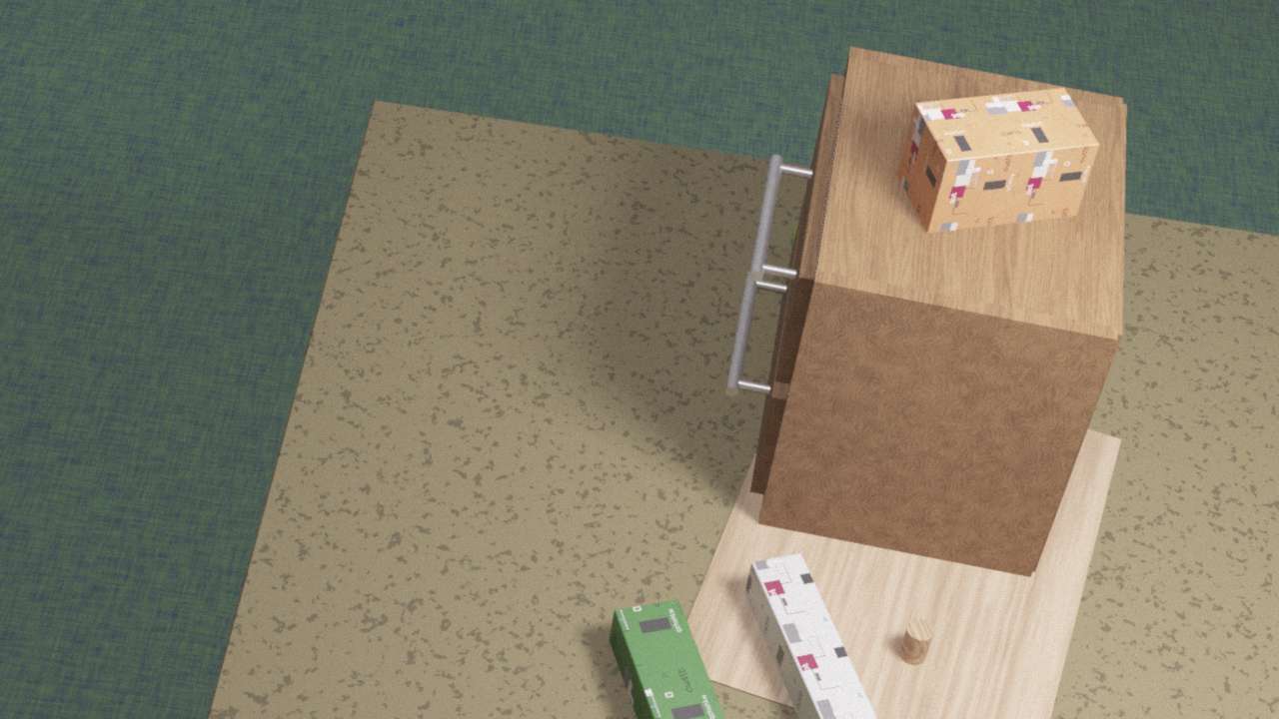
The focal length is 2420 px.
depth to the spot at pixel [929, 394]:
1.83m
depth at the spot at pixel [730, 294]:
2.15m
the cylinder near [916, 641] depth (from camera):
1.86m
